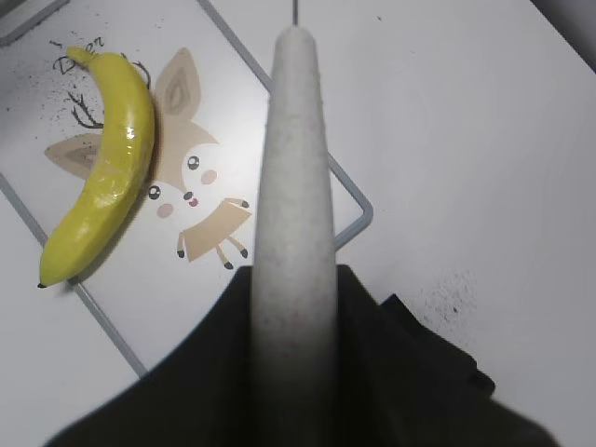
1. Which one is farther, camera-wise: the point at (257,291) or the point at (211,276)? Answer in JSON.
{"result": "point at (211,276)"}
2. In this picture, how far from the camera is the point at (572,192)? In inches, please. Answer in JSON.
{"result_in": 13.9}
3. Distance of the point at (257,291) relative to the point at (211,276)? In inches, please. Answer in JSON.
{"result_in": 10.6}
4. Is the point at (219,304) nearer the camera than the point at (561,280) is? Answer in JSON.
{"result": true}
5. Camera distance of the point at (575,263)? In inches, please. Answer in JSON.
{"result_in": 13.8}
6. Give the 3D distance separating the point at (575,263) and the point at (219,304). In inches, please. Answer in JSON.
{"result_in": 13.5}
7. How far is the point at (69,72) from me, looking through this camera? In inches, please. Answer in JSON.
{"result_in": 14.7}
